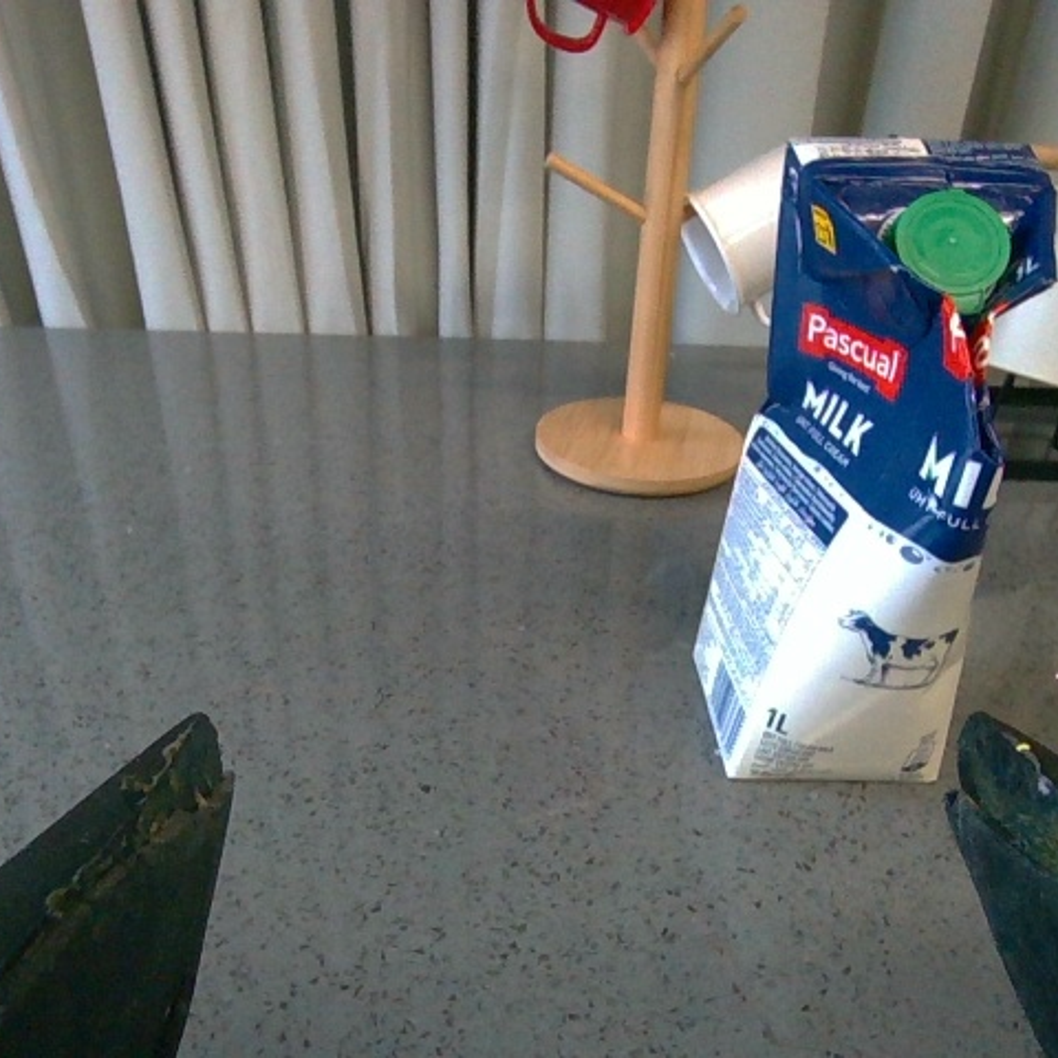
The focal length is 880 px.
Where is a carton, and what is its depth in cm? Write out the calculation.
Location: (832, 638)
Endpoints: (816, 776), (934, 144)
Span in pixels = √((934 − 816)² + (776 − 144)²) = 643 px
Actual span ≈ 19.8 cm
Distance = focal length × actual span / span in pixels = 880 × 19.8 / 643 = 27.1 cm
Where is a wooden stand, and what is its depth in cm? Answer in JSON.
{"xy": [635, 446], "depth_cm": 52.1}
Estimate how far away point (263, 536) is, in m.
0.443
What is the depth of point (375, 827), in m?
0.280
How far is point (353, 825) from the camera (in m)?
0.281
